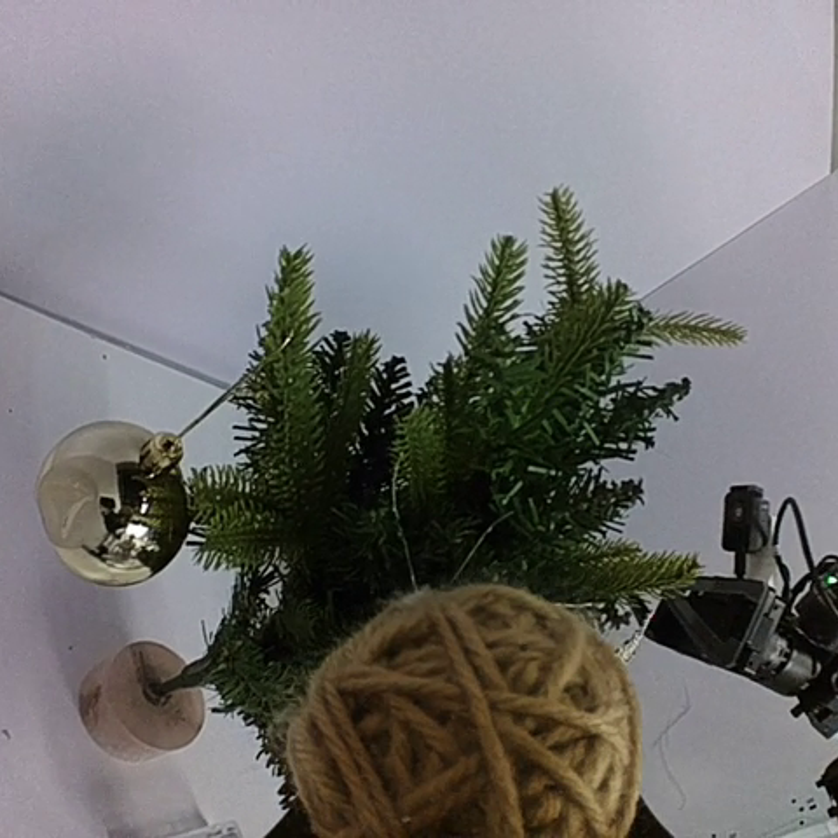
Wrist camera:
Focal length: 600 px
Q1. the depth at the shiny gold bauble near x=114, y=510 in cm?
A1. 16.3 centimeters

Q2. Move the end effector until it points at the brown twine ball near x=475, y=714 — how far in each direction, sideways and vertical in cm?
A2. right: 0.1 centimeters and up: 3.3 centimeters

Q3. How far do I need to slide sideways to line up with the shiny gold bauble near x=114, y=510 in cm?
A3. left: 11.3 centimeters

